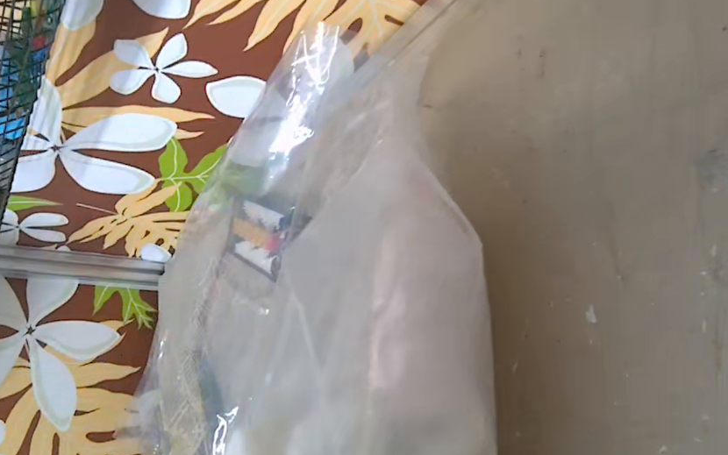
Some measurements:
Depth comparison between pixel (x=725, y=135) and pixel (x=56, y=326): which is farther?
(A) pixel (x=56, y=326)
(B) pixel (x=725, y=135)
(A) pixel (x=56, y=326)

What is the distance between the camera and pixel (x=423, y=13)?
(A) 486 mm
(B) 843 mm
(A) 486 mm

Tell me: pixel (x=241, y=30) or pixel (x=50, y=363), which is nearer the camera?
(A) pixel (x=50, y=363)
(B) pixel (x=241, y=30)
(B) pixel (x=241, y=30)

Which object has the greater depth, pixel (x=406, y=46) or pixel (x=686, y=117)?
(A) pixel (x=686, y=117)
(B) pixel (x=406, y=46)
(B) pixel (x=406, y=46)

What's the as-the-crow-flies distance from pixel (x=241, y=30) to pixel (x=50, y=363)?
(A) 1066 mm
(B) 604 mm
(C) 1883 mm
(D) 342 mm
(B) 604 mm

How far apart are pixel (x=406, y=46) and pixel (x=423, y=13) in real space, point to point?
(A) 15 mm
(B) 9 mm
(C) 25 mm
(C) 25 mm

